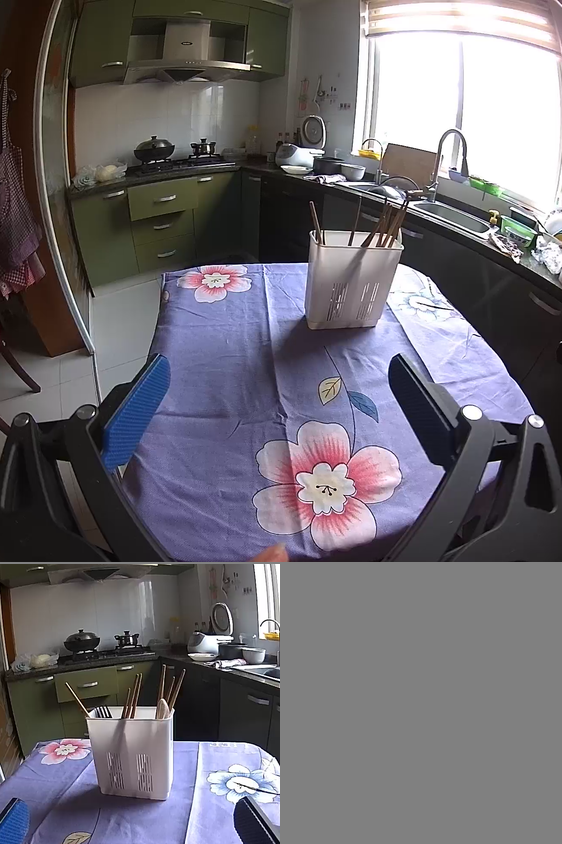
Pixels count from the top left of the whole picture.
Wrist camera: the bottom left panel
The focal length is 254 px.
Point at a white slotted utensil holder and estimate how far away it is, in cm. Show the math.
Location: (132, 751)
Edge pixels: (92, 753), (172, 753)
Apparent size = 172 - 92 = 80 px
True size ≈ 14.3 cm
Depth = focal length · true size / apparent size = 254 · 14.3 / 80 = 45.4 cm
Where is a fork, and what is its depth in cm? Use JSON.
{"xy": [104, 711], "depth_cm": 46.9}
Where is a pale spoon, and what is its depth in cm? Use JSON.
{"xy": [162, 708], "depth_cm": 39.9}
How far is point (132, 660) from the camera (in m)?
2.028
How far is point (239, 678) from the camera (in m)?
1.093
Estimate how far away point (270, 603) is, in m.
1.494
